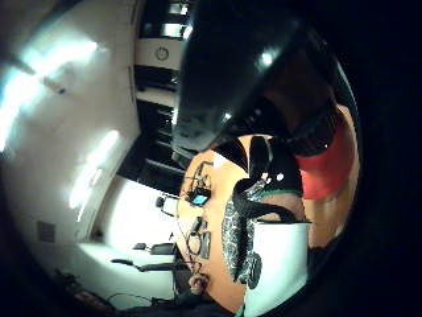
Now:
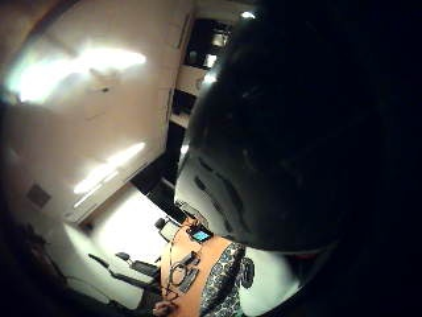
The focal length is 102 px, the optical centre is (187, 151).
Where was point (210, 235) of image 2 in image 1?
[208, 197]
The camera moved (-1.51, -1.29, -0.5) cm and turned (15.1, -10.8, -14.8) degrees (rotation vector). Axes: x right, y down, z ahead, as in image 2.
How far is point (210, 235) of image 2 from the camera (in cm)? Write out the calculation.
Same point in image 1: (208, 197)
Lens distortion: too large to triangulate
Depth by eye ~ 41.1 cm
